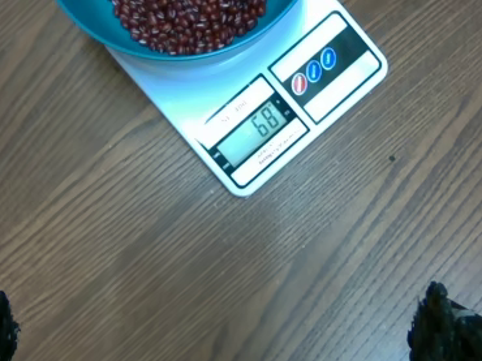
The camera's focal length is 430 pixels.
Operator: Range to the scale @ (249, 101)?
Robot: About 31.2 centimeters.
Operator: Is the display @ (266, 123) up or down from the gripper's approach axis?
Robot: Down.
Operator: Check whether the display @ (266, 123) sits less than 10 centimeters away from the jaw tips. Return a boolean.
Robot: False
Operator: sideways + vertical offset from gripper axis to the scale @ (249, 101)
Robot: Right by 2.2 centimeters, then down by 2.3 centimeters.
